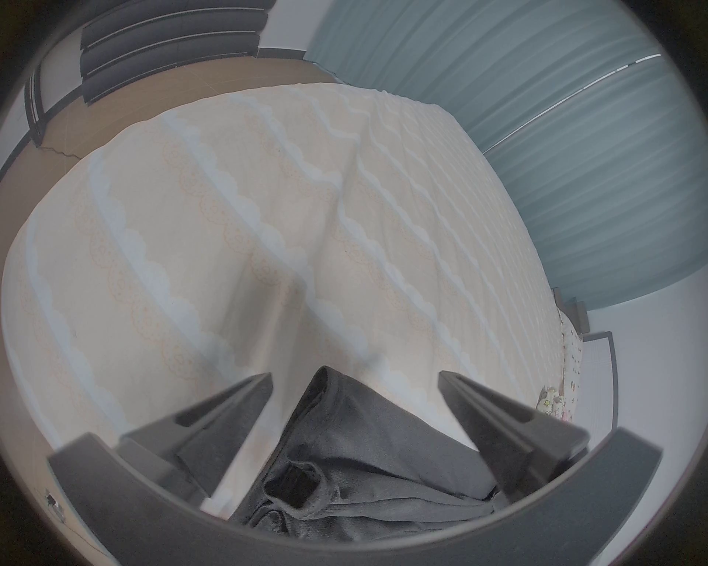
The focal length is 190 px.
the spot at (478,347) depth from viewpoint (meters)	0.227
the spot at (505,212) vs the spot at (311,365) nearer	spot at (311,365)
dist the spot at (364,204) to the spot at (311,365) (meters)	0.157
larger camera distance the spot at (478,177) or the spot at (287,125)	spot at (478,177)
extra camera distance the spot at (364,204) compared to the spot at (278,415) (meters)	0.089
the spot at (278,415) to the spot at (287,125) straight line (meters)	0.250
